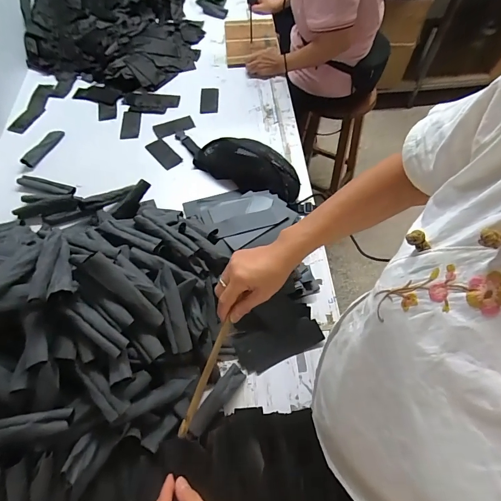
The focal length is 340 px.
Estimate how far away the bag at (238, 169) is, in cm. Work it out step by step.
Edge pixels: (182, 144), (296, 172)
Physical size ≈ 30.6 cm
Apparent size = √((296 - 182)² + (172 - 144)²) = 117 px
Distance = focal length · physical size / apparent size = 340 · 30.6 / 117 = 88.9 cm
